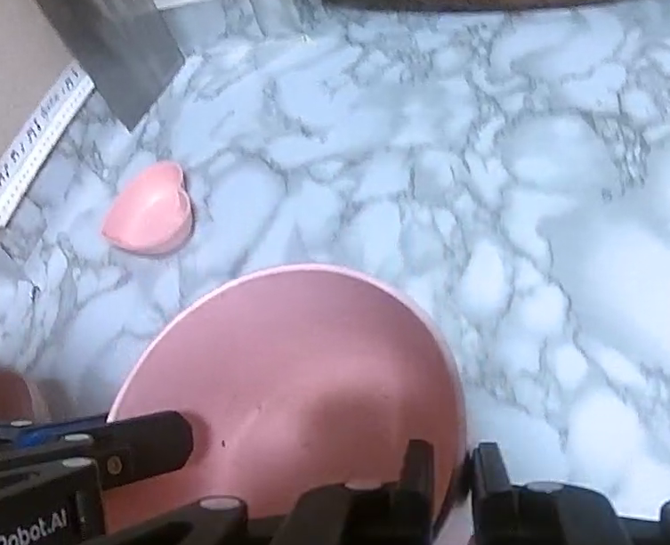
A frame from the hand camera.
Q1. Are the camera and the point at (615, 408) more than 20 centimetres apart?
A1. Yes.

Q2. need distance the point at (22, 75) to the point at (632, 363)
Answer in cm. Roughly is fine. Just the number.
A2. 45

Q3. please estimate depth for the point at (625, 364)
Answer in cm. Roughly is fine. Just the number.
A3. 28

Q4. the depth at the point at (667, 346)? Answer in cm. Roughly is fine. Just the number.
A4. 28

Q5. Estimate the distance from the camera to the point at (221, 25). Answer in cm. Roughly is fine. Just the number.
A5. 54

